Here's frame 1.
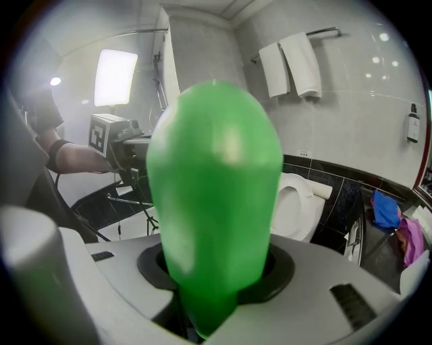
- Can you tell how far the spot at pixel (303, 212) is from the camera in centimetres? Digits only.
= 42.4
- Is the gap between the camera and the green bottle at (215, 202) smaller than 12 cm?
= Yes
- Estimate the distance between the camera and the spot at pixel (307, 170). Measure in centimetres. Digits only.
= 55.2
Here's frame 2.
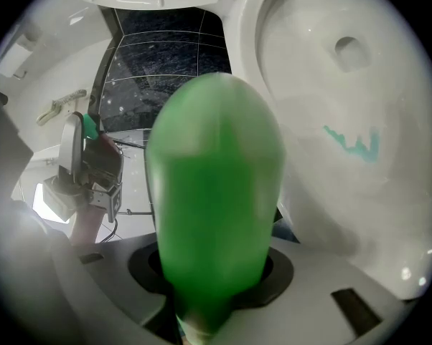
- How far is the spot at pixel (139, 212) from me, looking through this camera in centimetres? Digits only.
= 84.5
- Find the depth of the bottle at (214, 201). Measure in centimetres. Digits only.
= 4.8
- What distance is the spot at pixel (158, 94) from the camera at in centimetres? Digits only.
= 32.5
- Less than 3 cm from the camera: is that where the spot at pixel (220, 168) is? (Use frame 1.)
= No
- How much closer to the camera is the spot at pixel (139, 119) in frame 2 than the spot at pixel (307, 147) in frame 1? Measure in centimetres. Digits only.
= 19.0
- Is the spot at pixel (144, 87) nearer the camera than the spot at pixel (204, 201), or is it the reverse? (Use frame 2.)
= spot at pixel (204, 201)
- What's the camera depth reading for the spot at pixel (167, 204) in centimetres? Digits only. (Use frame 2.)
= 5.2
